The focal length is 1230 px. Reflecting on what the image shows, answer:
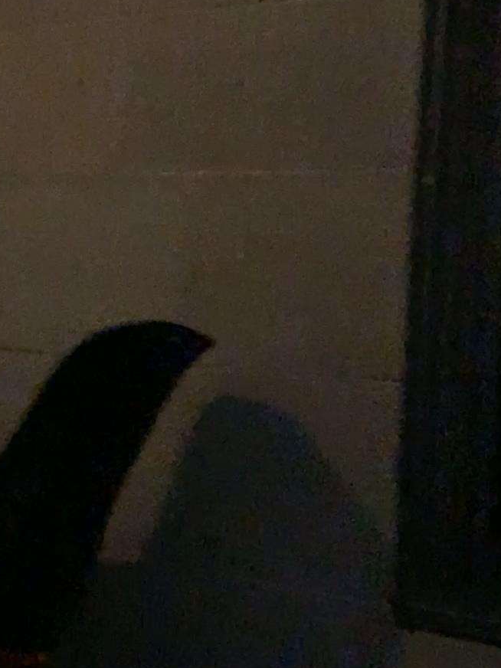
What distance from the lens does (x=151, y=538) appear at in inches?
75.7

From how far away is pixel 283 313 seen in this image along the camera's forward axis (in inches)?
71.7

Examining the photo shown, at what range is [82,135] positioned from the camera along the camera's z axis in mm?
2049

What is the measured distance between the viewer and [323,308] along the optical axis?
1.78 metres

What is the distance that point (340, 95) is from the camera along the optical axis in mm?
1785

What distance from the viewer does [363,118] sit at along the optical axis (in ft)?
5.79

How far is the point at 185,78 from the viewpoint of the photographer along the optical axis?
194 cm

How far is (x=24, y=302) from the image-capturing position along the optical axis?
6.91 ft
